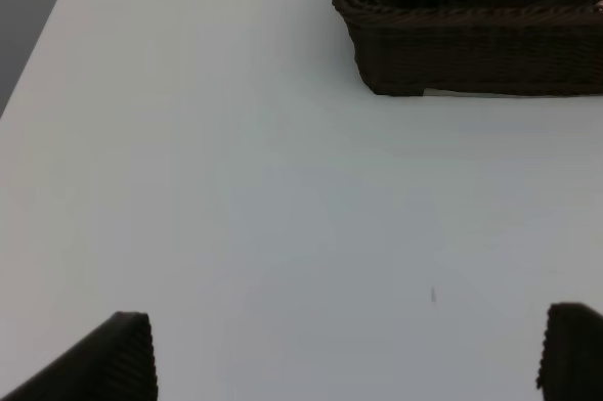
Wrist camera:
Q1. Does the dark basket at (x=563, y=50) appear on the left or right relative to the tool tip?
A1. right

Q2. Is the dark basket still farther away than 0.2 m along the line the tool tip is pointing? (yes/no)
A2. Yes

